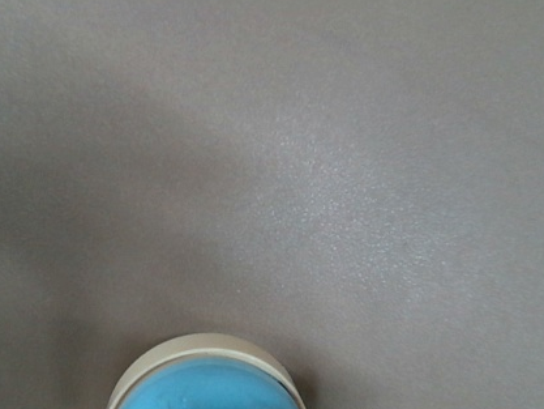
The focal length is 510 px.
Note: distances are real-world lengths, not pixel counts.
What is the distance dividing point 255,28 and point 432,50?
0.180 ft

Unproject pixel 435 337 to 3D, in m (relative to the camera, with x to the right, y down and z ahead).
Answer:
(0.053, 0.044, 0.166)

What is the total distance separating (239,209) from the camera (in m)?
0.154

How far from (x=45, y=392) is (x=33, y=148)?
7.5 centimetres

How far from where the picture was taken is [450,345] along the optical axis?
0.549ft

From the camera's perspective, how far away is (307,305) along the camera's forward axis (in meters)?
0.159

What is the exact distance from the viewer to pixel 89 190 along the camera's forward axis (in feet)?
0.482

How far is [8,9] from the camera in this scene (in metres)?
0.141

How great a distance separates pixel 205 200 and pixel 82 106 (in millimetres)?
45

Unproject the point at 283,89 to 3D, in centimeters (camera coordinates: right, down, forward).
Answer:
(0.3, -3.4, 15.5)

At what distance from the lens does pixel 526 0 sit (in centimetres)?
16.5

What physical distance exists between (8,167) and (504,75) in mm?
154

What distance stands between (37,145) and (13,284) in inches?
1.65

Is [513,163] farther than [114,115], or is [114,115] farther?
[513,163]

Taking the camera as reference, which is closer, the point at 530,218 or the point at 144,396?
the point at 144,396

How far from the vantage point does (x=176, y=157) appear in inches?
5.93

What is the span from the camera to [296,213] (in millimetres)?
157

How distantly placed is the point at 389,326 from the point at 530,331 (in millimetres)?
49

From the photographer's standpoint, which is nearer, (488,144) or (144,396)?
(144,396)

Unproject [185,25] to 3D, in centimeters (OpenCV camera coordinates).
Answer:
(-2.5, -5.2, 14.9)

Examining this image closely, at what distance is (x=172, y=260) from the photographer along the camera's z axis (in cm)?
15.2
